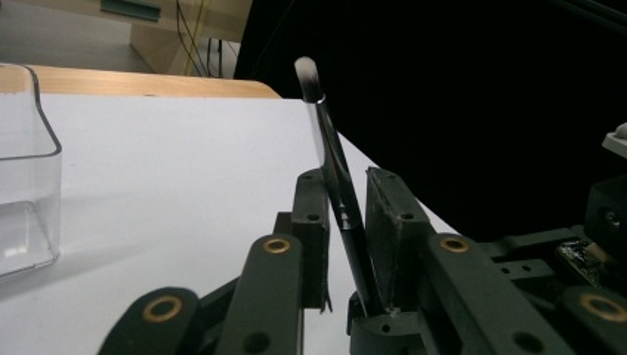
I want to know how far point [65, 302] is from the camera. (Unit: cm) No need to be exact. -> Looks like 18 centimeters.
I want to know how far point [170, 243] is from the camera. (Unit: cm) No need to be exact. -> Looks like 24 centimeters.
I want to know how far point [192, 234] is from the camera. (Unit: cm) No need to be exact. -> Looks like 26 centimeters.
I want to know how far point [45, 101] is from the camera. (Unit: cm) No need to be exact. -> Looks like 30 centimeters.
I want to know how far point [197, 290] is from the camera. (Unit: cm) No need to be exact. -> Looks like 22 centimeters.
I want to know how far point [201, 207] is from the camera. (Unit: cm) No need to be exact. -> Looks like 28 centimeters.
